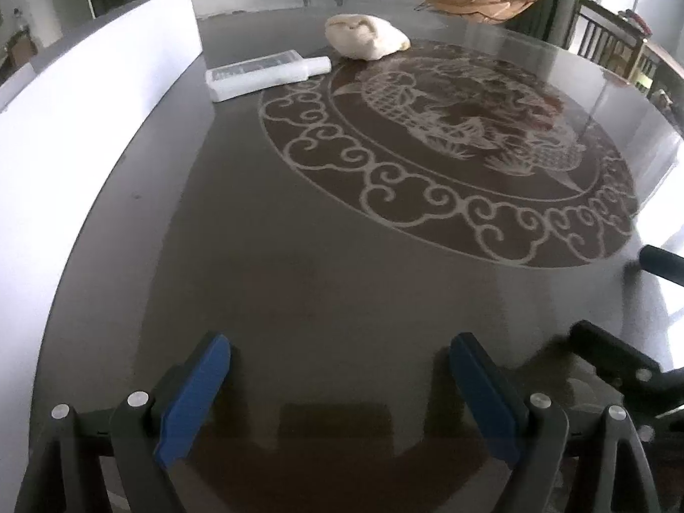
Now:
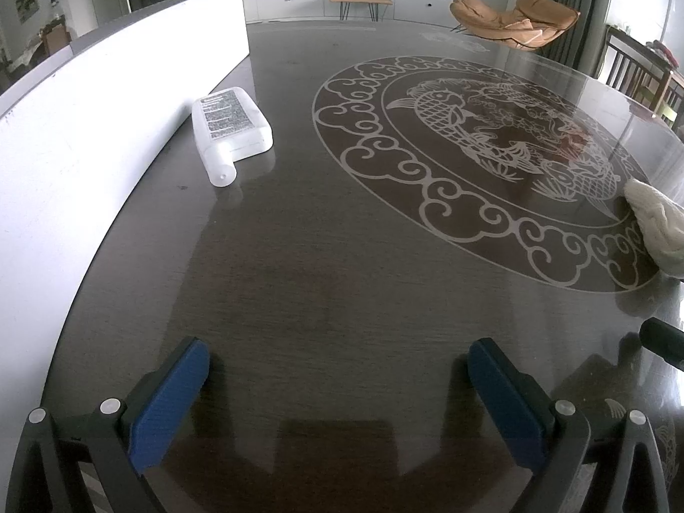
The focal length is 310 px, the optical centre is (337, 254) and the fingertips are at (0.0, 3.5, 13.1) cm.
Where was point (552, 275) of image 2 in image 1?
[503, 253]
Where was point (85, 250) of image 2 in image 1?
[55, 266]
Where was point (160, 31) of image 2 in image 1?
[116, 40]
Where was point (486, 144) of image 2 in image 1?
[436, 123]
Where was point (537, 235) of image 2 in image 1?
[487, 213]
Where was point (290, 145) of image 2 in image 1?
[237, 142]
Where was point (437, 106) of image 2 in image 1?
[386, 88]
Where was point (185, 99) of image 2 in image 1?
[139, 106]
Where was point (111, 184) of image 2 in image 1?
[75, 199]
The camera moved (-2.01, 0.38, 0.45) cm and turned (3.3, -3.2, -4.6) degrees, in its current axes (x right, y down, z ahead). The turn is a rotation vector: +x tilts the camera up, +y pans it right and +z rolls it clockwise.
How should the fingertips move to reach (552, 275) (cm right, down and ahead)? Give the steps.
Match in image 1: (503, 253)
Lens distortion: too large to triangulate
Estimated depth: about 13.8 cm
Right of the camera: about 11.6 cm
Down from the camera: about 1.1 cm
Offset = (right, down, depth) - fingertips = (11.6, 1.1, 13.8) - (0.0, 3.5, 13.1) = (11.6, -2.4, 0.7) cm
Between the fingers? no
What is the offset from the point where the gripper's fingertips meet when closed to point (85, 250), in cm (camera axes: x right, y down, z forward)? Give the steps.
Match in image 1: (55, 266)
Lens distortion: too large to triangulate
Estimated depth: about 13.7 cm
Right of the camera: about -14.7 cm
Down from the camera: about -0.2 cm
Offset = (right, down, depth) - fingertips = (-14.7, -0.2, 13.7) - (0.0, 3.5, 13.1) = (-14.7, -3.7, 0.6) cm
Between the fingers? no
